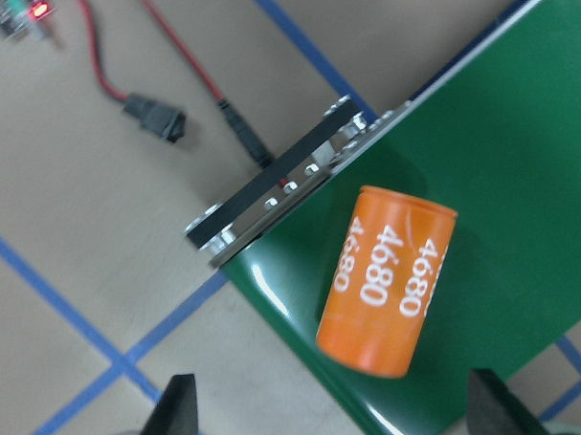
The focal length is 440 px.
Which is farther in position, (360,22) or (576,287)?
(360,22)

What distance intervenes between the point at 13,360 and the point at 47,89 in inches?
7.21

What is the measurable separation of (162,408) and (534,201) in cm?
21.0

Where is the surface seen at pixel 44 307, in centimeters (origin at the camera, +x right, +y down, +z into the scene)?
(-16.5, 6.1, 29.8)

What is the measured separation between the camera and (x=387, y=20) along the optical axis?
29.5 cm

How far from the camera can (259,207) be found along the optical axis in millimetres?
244

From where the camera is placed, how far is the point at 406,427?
0.787ft

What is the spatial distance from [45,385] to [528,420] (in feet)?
1.000

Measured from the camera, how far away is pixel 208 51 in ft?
0.954

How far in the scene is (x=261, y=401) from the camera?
0.312 metres

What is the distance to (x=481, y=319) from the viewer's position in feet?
0.784

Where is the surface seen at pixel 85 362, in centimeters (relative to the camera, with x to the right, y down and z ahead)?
(-14.0, 10.0, 30.3)

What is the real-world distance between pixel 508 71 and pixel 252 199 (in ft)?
0.492

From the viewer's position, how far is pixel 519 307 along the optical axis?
239 mm

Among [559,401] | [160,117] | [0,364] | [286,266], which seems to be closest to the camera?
[286,266]

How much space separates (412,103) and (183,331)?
0.208 metres

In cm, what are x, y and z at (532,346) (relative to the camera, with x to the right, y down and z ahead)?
(13.2, 7.1, 24.0)

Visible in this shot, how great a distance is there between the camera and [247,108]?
29.5 cm

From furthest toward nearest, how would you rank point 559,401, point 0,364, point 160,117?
point 559,401
point 0,364
point 160,117

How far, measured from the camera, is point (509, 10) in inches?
11.75

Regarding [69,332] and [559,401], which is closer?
[69,332]

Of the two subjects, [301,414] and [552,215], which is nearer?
[552,215]

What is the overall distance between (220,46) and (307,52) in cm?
5.7
